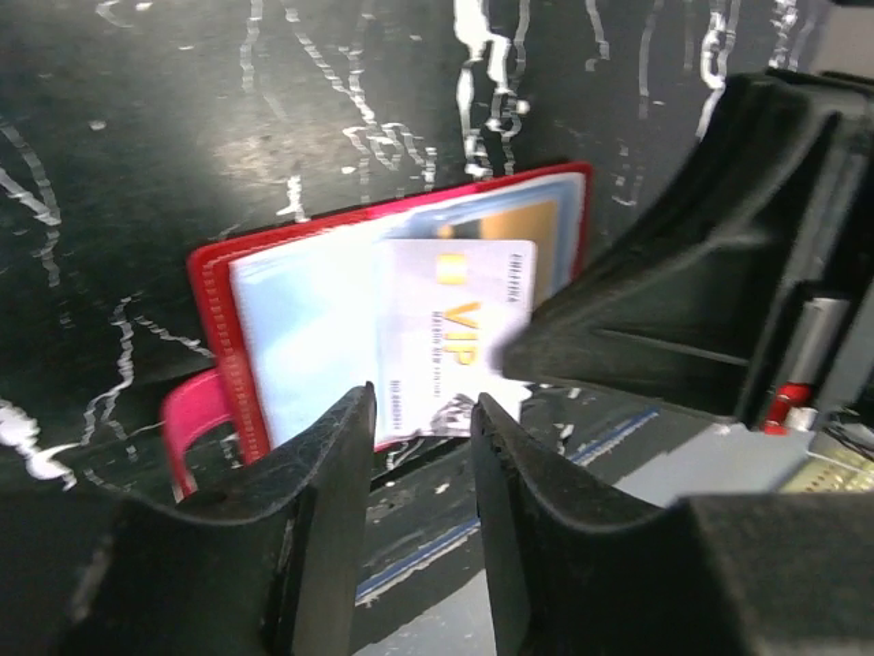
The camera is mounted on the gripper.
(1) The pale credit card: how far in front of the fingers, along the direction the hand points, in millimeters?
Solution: 49
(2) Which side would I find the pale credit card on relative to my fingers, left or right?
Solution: right
